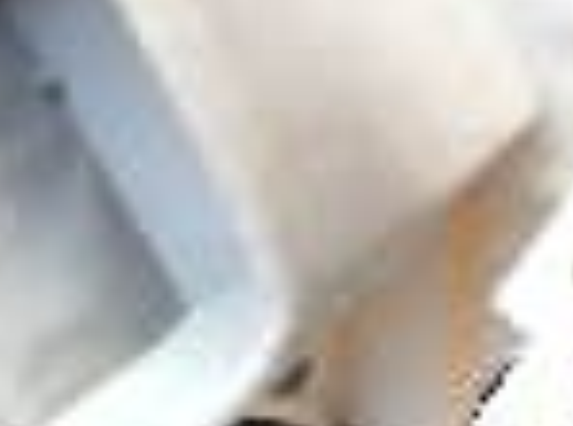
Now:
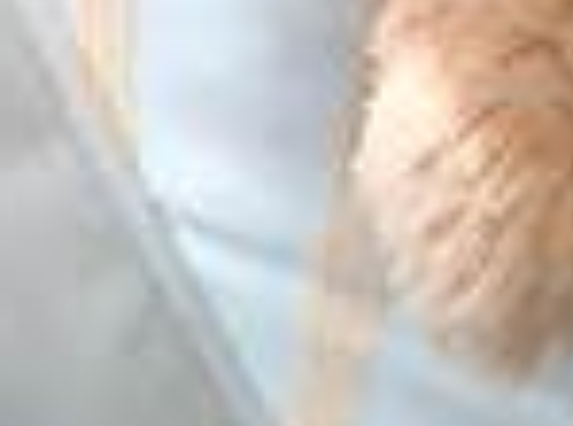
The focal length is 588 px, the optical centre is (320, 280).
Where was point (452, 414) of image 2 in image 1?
out of view
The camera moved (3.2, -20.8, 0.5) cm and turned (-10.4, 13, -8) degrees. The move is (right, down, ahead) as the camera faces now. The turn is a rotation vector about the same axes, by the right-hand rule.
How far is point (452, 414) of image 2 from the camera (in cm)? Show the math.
Match in image 1: out of view, so can't triangulate
Estimated depth: about 13.0 cm
